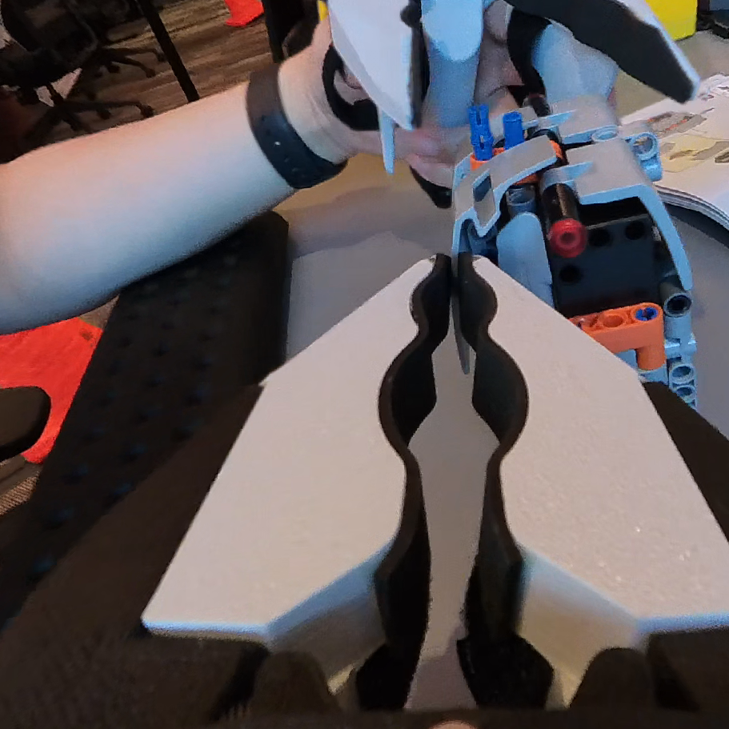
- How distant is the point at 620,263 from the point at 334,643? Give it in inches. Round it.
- The distance is about 4in.
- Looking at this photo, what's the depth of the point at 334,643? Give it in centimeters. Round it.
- The point at 334,643 sits about 7cm away.
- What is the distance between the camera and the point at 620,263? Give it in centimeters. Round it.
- The camera is 13cm from the point at 620,263.
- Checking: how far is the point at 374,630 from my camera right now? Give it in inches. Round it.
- About 3in from the camera.
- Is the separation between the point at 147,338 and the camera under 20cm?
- nope
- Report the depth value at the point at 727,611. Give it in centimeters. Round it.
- The camera is 6cm from the point at 727,611.
